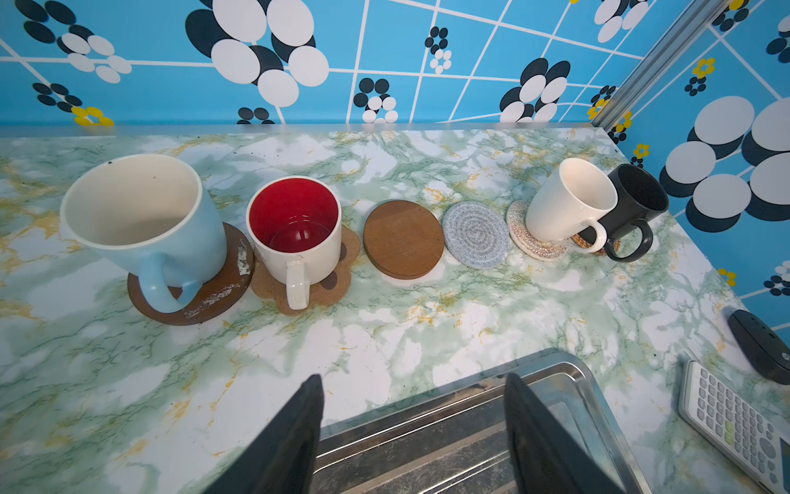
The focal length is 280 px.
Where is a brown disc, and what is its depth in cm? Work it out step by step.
Location: (401, 235)
Opposite edges: (366, 221), (440, 258)
Span in pixels = √((440 − 366)² + (258 − 221)²) = 83 px
Real span ≈ 10.9 cm
Depth = focal length × real span ÷ span in pixels = 280 × 10.9 ÷ 83 = 36.8 cm
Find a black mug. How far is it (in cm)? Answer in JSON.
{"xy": [621, 220], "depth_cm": 39.5}
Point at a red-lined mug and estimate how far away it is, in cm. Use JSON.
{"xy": [294, 213], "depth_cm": 32.3}
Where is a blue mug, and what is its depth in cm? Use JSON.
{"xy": [138, 210], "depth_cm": 24.8}
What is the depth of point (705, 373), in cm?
36.3
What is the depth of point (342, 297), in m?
0.326
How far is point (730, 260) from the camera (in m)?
0.524
